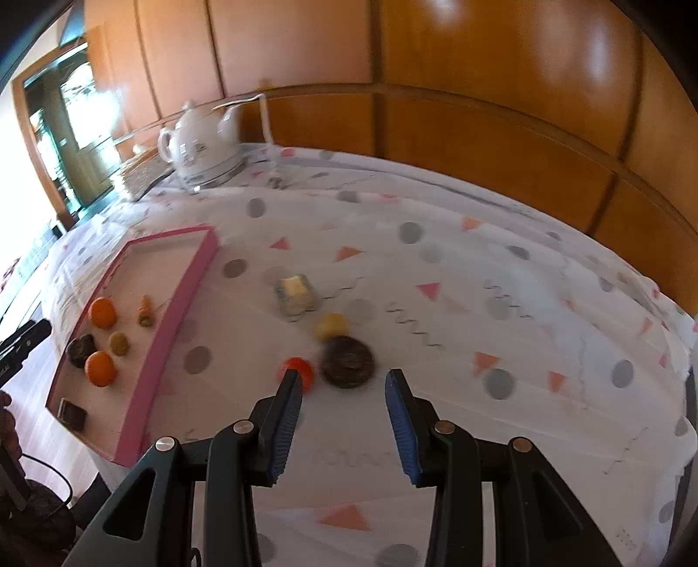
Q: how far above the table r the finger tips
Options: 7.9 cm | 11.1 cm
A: 7.9 cm
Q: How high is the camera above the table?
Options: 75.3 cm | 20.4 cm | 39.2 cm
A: 20.4 cm
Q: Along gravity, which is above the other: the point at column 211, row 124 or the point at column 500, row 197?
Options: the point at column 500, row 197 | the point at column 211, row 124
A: the point at column 211, row 124
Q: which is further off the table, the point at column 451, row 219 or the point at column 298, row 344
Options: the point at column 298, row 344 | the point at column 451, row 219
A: the point at column 451, row 219
